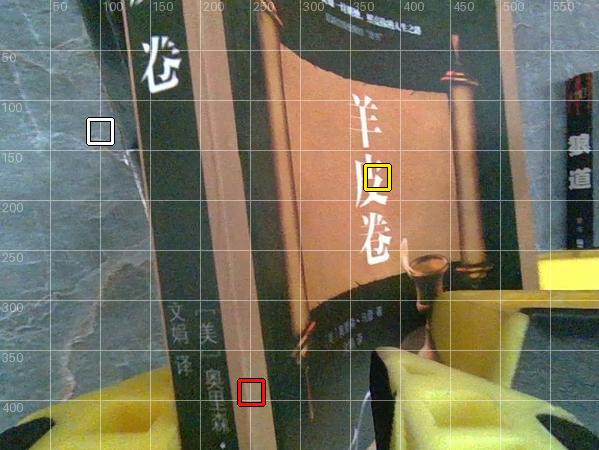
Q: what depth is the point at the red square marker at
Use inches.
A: Approx. 2.4 inches
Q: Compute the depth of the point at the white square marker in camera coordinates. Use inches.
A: Approx. 4.8 inches
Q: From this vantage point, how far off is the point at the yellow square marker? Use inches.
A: Approx. 4.9 inches
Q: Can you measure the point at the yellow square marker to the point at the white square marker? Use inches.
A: Approx. 3.3 inches
